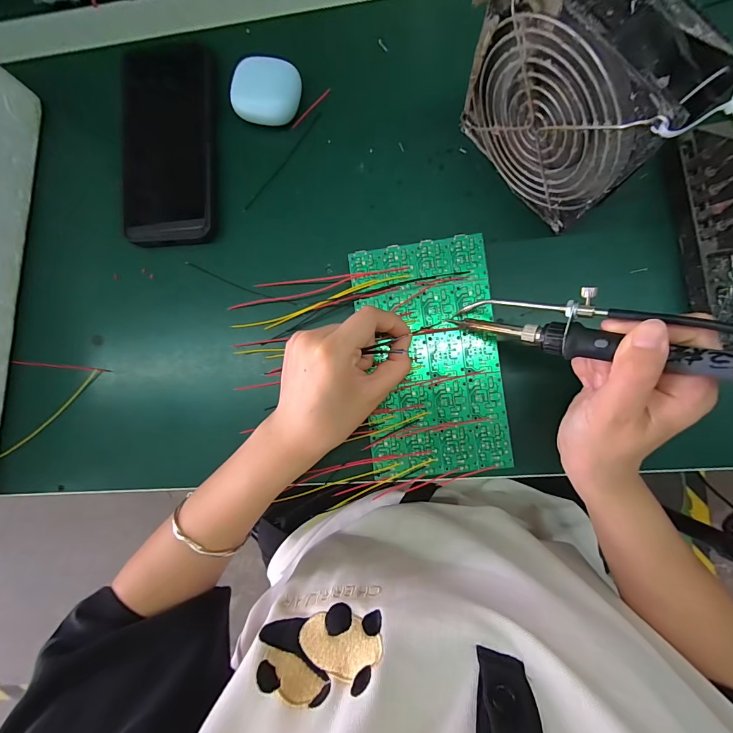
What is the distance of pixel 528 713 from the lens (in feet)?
0.491

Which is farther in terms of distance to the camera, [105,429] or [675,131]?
[105,429]

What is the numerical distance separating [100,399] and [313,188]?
26.1 centimetres

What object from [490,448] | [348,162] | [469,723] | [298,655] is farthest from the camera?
[348,162]

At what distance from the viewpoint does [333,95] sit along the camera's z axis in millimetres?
294

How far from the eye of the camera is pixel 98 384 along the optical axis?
12.14 inches

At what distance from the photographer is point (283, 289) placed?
0.292 m

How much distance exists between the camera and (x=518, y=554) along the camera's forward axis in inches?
10.01

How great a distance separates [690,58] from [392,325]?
19.0 centimetres

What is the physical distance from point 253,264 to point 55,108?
0.775ft

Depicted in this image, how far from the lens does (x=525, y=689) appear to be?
158mm

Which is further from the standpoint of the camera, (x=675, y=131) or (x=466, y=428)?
(x=466, y=428)

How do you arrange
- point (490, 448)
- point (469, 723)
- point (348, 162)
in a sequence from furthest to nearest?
point (348, 162), point (490, 448), point (469, 723)

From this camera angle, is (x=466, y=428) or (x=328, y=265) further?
(x=328, y=265)

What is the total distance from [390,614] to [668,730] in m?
0.123

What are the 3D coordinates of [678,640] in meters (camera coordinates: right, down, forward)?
(0.194, 0.170, 0.219)

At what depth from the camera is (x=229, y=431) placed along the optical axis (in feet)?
0.978

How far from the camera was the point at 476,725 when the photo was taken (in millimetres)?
148

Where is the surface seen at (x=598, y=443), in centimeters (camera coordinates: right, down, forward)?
(13.2, 4.4, 20.1)

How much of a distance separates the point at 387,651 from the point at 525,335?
7.45 inches

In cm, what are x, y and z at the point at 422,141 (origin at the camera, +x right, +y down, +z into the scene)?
(4.5, -18.1, 28.5)

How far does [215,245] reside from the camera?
302 mm

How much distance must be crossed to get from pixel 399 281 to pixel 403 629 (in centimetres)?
21.9
